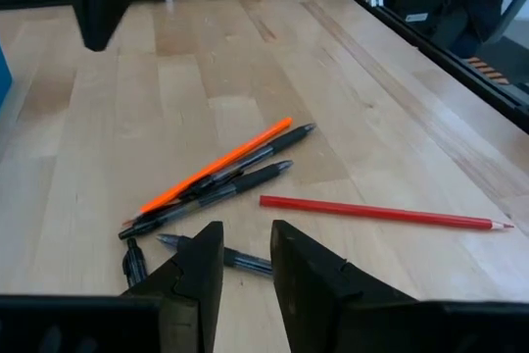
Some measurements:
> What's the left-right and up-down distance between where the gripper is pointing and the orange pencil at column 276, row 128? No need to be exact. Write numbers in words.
right by four centimetres, up by zero centimetres
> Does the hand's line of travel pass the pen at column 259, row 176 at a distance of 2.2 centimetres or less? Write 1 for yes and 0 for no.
0
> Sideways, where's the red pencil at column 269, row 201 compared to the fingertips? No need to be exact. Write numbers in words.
right by three centimetres
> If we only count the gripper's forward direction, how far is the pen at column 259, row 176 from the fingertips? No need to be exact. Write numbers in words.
thirteen centimetres
